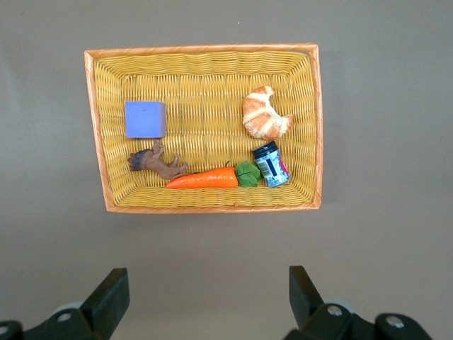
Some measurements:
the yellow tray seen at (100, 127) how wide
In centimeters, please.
Just about 39.4 cm.
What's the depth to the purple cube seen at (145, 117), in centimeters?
About 47.2 cm.
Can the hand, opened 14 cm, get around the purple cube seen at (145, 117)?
yes
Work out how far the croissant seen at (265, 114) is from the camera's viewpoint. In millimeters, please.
488 mm, roughly.
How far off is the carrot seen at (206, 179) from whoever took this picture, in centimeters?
Maybe 52.0 cm.
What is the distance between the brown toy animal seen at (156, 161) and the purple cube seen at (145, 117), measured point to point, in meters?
The distance is about 0.087 m.
